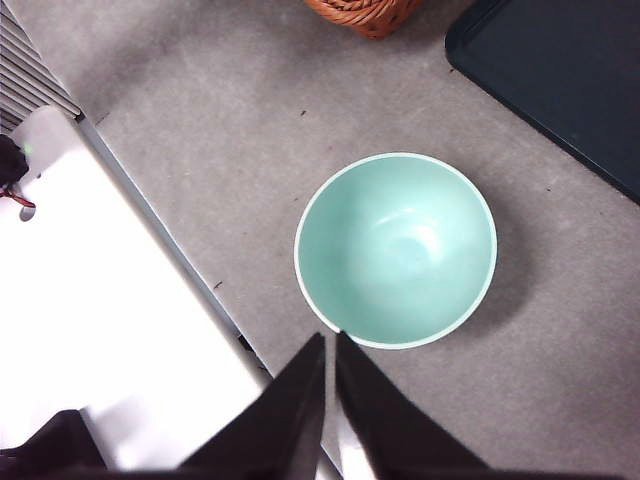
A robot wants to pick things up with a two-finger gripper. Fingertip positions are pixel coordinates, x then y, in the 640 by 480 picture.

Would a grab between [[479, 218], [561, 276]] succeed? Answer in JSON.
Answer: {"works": false, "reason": "finger_hits_object"}

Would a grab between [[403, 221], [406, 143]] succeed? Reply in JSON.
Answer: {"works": true}

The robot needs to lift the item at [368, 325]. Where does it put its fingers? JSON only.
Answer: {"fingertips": [[294, 218], [371, 249]]}

